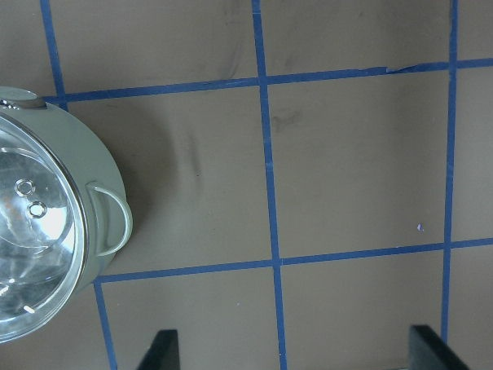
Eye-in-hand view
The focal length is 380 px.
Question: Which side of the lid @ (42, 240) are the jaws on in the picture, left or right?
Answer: Right.

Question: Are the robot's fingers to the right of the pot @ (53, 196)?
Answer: Yes.

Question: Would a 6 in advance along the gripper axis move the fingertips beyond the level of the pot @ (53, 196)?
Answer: No.

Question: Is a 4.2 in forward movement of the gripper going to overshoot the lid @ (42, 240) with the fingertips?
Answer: No.

